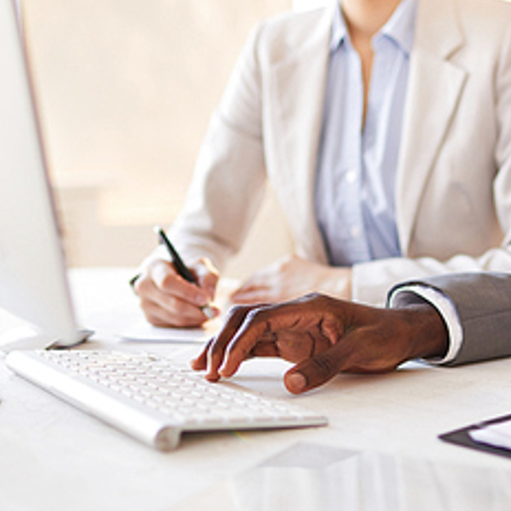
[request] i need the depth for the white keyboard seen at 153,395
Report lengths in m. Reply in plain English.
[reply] The range from the camera to the white keyboard seen at 153,395 is 0.941 m.
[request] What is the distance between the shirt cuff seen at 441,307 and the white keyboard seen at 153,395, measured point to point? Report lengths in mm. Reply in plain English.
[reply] From the shirt cuff seen at 441,307 to the white keyboard seen at 153,395 it is 299 mm.
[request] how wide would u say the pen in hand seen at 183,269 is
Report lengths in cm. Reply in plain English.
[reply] The span of the pen in hand seen at 183,269 from edge to edge is 1.2 cm.
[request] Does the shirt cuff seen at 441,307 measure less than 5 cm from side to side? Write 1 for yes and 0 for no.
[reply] 0
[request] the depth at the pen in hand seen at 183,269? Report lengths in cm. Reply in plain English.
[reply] From the lens, the pen in hand seen at 183,269 is about 138.5 cm away.
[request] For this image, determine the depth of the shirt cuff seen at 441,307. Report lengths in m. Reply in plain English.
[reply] From the viewpoint of this photo, the shirt cuff seen at 441,307 is 1.134 m away.
